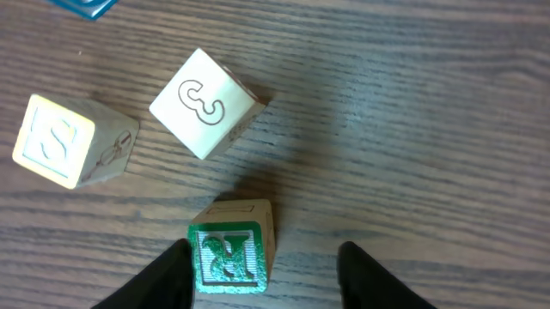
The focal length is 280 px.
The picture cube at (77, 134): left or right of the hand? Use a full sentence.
For alignment with the picture cube at (77, 134), the direction of travel is left.

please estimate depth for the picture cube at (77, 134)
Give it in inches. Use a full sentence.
The distance from the camera to the picture cube at (77, 134) comes out to 4.3 in.

